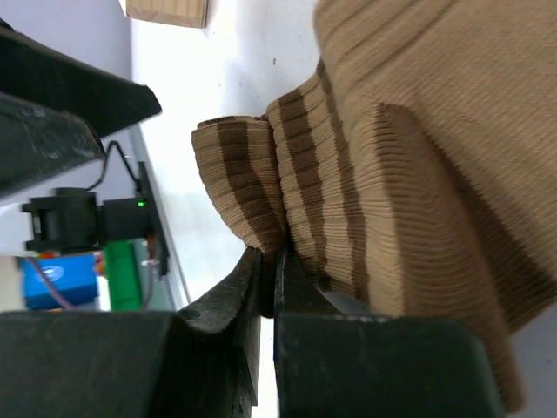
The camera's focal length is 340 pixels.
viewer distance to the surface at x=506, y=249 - 6.6 cm.
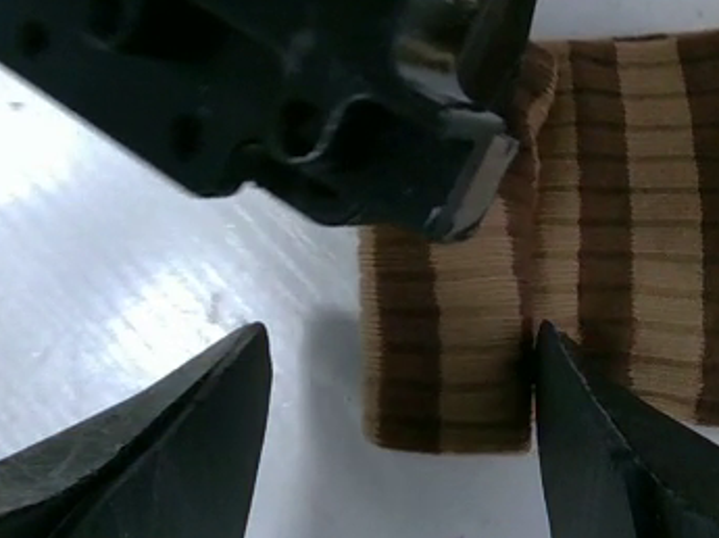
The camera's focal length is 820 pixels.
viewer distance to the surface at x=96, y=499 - 7.8 cm.
